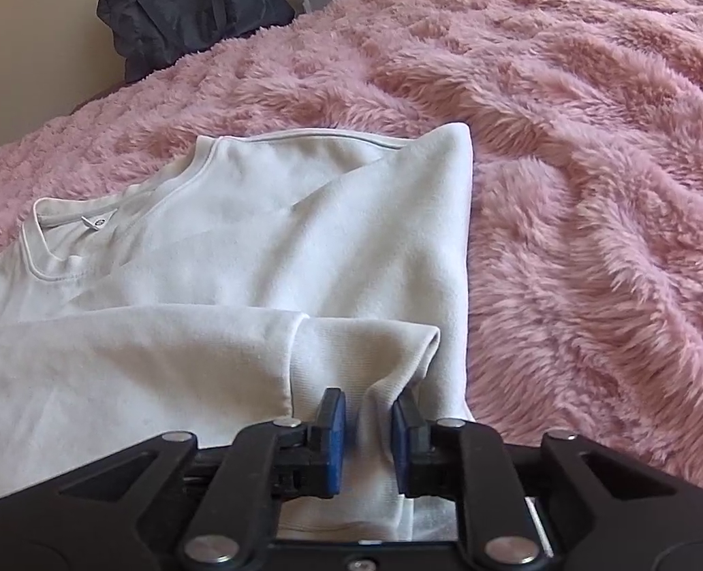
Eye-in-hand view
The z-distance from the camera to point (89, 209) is 36.9 centimeters.
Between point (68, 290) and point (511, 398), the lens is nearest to point (511, 398).
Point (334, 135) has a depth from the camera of 30.3 centimeters.
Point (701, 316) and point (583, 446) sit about 10.1 centimeters from each other.
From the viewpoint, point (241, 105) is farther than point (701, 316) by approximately 24.1 centimeters.
